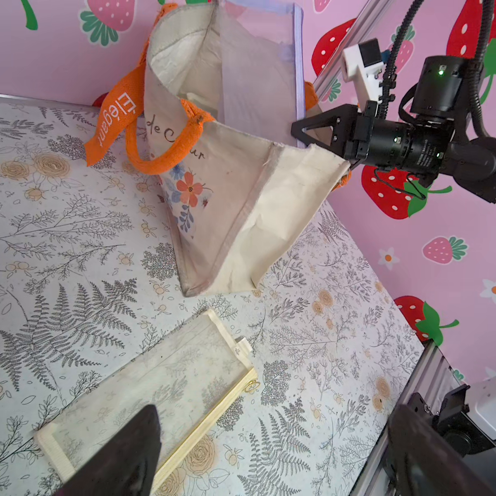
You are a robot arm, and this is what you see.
Pointing the fingers straight at the bag near x=246, y=188 calls for a shift of 3.8 cm to the left and 1.1 cm up.
The forward distance from the fingertips along the approach axis to the bag near x=246, y=188 is 24.7 cm.
